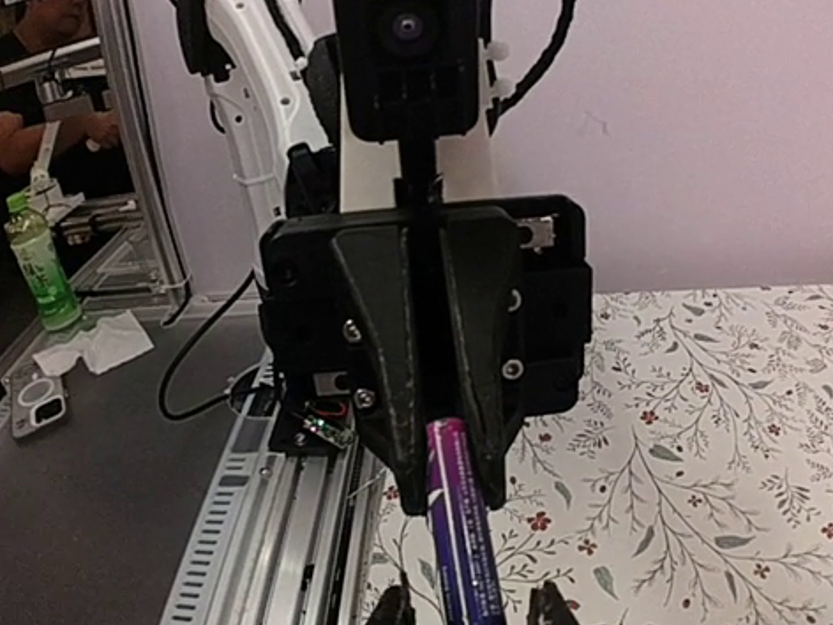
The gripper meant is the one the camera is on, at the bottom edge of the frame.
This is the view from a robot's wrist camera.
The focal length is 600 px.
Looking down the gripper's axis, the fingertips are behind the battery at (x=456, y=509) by 1.2 centimeters.
